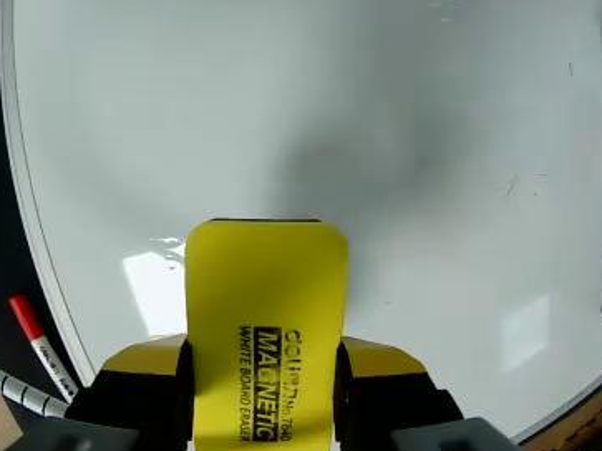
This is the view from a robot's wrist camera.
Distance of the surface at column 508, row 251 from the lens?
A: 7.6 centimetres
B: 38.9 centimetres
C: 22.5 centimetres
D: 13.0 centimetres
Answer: C
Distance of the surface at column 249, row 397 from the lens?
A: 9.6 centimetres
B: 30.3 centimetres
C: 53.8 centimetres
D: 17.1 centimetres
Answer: A
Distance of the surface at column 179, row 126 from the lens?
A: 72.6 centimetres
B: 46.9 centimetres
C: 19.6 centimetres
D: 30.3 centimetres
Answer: C
